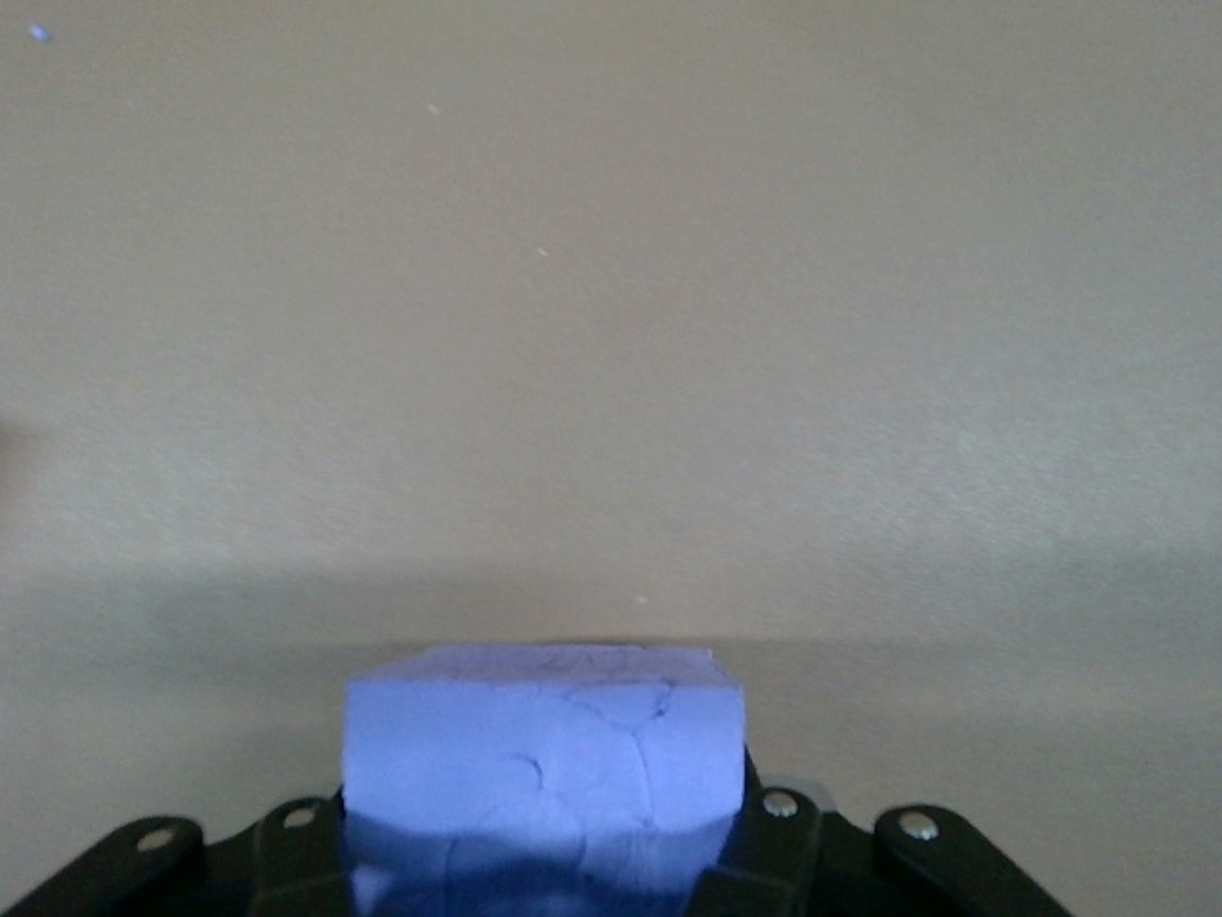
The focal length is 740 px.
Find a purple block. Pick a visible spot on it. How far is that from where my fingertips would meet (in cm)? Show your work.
Where the fingertips would meet: at (566, 730), depth ≈ 16.4 cm
Purple block: at (558, 782), depth ≈ 10.6 cm
Forward = object depth − fingertip depth = 10.6 − 16.4 = -5.8 cm
Right of the fingertips ≈ 0.3 cm
Down from the fingertips ≈ -1.4 cm
Distance = √(forward² + right² + down²) = √((-5.8)² + 0.3² + (-1.4)²) = 6.0 cm
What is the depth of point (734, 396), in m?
0.21
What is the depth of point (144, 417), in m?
0.22
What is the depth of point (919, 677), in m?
0.20
